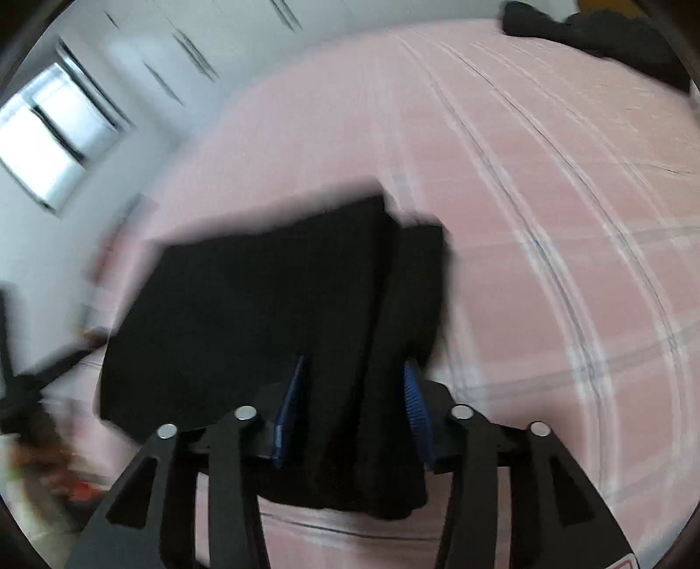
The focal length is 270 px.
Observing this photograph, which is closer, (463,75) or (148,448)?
(148,448)

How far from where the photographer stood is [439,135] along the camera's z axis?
0.215 metres

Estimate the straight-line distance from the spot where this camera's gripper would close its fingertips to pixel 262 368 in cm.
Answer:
6.0

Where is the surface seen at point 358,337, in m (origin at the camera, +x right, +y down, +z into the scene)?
(0.003, 0.022, 0.132)

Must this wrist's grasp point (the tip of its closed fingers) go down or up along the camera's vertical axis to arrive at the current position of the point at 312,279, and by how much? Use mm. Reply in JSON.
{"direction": "up", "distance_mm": 45}

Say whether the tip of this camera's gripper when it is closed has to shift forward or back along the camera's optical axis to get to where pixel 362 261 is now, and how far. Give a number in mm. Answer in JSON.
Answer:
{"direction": "forward", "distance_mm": 27}

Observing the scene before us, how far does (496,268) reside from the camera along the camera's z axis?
0.447ft

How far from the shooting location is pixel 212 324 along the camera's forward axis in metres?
0.181

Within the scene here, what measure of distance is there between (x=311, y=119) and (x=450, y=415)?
39.8 cm

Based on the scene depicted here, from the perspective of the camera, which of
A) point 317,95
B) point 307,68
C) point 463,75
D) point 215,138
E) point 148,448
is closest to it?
point 148,448

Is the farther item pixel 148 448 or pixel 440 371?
pixel 440 371

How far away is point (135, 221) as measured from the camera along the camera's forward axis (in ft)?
1.492

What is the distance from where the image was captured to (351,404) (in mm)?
114

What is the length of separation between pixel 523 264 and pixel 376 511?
0.146m

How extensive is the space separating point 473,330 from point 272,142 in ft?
1.177

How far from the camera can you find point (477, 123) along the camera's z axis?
0.210 meters

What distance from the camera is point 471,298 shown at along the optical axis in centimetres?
13.4

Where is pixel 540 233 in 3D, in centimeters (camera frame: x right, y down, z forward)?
(11.8, -3.7, 13.5)

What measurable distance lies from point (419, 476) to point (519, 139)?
0.266m

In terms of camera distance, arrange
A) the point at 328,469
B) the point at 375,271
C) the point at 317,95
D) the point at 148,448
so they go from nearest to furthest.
the point at 148,448, the point at 328,469, the point at 375,271, the point at 317,95

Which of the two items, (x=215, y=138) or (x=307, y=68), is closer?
(x=215, y=138)

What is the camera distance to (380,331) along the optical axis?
0.426ft

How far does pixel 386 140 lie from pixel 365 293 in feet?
0.585

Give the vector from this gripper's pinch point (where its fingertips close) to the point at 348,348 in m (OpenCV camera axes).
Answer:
(-0.003, -0.009, 0.002)

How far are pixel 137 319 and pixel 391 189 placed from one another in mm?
295

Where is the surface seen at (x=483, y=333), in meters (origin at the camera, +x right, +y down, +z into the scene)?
(0.066, 0.020, 0.123)

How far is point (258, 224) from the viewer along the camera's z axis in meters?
0.225
